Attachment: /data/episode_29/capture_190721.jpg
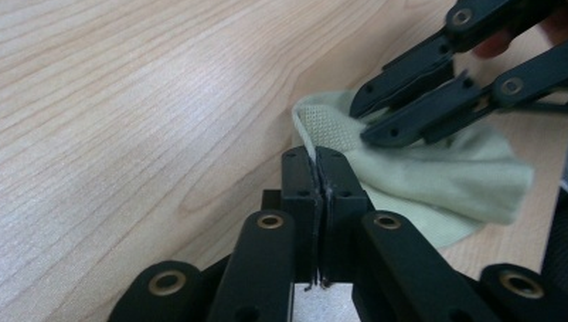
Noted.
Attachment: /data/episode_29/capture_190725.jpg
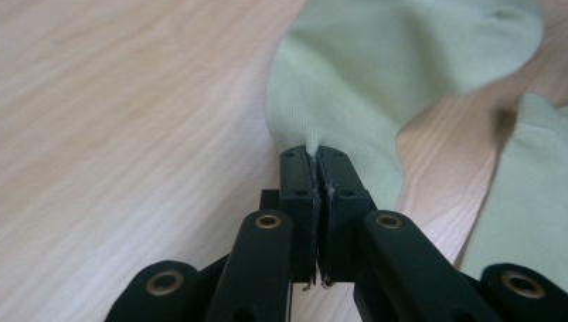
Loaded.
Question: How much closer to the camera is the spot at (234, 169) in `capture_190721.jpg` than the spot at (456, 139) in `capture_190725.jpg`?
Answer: 5.6 cm

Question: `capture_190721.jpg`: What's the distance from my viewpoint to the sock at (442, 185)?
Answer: 11.3 cm

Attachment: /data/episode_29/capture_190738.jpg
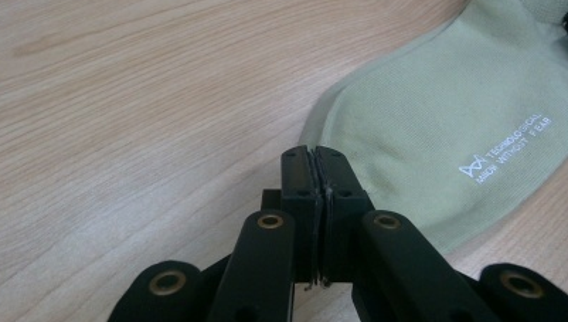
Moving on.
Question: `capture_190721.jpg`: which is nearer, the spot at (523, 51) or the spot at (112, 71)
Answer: The spot at (112, 71)

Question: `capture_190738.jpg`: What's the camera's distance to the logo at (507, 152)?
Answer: 12.0 cm

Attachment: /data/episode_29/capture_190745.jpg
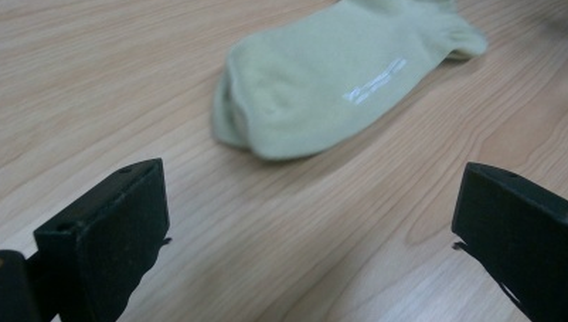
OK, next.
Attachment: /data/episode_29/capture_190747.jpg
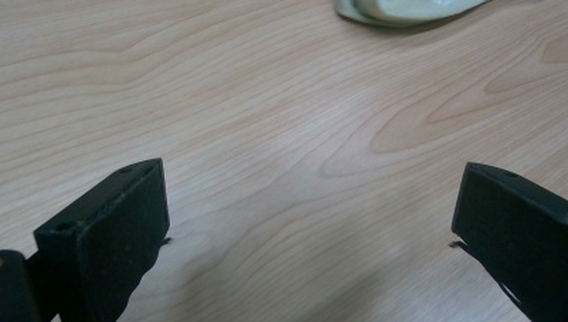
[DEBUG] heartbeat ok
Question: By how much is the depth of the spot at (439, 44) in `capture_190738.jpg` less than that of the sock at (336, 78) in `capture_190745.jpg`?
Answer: 2.7 cm

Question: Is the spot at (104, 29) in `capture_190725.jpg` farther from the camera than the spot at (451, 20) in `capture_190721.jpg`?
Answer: Yes

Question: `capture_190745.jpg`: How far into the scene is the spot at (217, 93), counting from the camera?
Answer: 16.2 cm

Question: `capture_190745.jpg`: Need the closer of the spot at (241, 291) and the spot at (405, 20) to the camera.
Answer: The spot at (241, 291)

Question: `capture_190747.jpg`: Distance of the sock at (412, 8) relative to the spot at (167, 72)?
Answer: 15.9 cm

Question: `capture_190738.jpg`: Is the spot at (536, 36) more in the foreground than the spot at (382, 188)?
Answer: No

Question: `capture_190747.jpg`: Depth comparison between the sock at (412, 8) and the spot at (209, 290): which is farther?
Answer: The sock at (412, 8)

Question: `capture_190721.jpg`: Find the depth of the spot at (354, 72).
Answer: 15.5 cm

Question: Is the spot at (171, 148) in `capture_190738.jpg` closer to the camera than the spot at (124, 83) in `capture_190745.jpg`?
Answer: Yes

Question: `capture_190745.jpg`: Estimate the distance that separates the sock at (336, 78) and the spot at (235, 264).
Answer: 11.6 cm

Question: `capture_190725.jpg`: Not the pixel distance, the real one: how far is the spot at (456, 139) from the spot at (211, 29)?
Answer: 16.1 cm

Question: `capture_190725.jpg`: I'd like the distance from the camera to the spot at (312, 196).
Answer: 8.1 cm

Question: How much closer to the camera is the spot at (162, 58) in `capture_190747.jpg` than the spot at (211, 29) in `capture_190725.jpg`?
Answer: 2.8 cm

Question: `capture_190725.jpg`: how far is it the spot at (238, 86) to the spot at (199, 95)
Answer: 2.3 cm

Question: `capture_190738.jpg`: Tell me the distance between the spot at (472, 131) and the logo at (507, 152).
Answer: 1.5 cm

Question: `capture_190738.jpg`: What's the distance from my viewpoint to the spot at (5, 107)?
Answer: 13.0 cm

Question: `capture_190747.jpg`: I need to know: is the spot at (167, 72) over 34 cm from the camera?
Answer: No

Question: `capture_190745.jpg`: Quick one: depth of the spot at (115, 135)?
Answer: 14.3 cm

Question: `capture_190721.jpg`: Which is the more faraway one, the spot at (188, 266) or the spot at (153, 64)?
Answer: The spot at (153, 64)

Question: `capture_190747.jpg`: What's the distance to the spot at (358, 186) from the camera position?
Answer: 13.6 cm

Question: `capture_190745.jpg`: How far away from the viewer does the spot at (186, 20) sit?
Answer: 18.7 cm

